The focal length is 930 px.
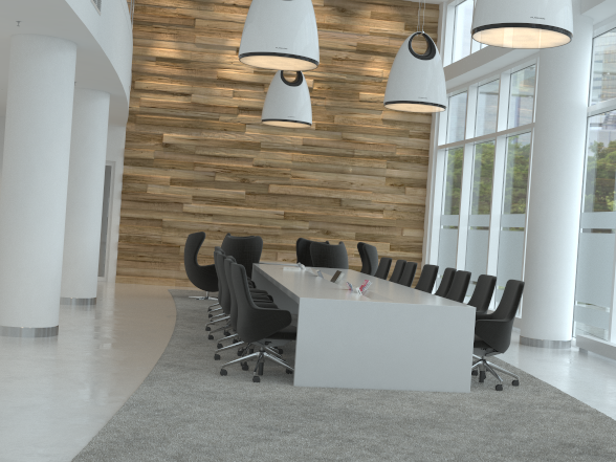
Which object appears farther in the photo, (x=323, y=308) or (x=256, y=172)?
(x=256, y=172)

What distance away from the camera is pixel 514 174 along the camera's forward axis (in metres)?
15.3

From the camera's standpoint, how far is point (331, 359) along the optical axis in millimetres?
7651

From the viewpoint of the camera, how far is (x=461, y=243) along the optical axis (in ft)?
56.9

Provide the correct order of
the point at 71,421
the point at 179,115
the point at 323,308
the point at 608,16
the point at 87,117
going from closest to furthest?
the point at 71,421, the point at 323,308, the point at 608,16, the point at 87,117, the point at 179,115

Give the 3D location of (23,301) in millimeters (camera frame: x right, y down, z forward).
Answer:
(-2903, 720, 9690)

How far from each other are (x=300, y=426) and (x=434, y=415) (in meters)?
1.16

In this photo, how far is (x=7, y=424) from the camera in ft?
18.7

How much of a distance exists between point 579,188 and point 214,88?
29.7 feet

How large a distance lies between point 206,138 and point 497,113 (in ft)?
19.8

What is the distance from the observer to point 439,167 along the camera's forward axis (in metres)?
18.9

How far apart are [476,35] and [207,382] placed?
3732 mm

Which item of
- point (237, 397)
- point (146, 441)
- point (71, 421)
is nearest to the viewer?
point (146, 441)

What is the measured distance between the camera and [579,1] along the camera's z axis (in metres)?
11.7

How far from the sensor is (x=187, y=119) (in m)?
18.7

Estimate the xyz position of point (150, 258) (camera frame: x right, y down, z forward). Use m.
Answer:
(-3.13, 0.54, 18.70)

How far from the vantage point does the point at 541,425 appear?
653 cm

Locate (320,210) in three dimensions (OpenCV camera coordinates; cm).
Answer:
(25, -43, 1898)

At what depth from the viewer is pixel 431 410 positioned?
271 inches

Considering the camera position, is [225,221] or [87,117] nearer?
[87,117]

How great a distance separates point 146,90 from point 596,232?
10.0 meters

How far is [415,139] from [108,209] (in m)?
6.36

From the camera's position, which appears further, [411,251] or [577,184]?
[411,251]
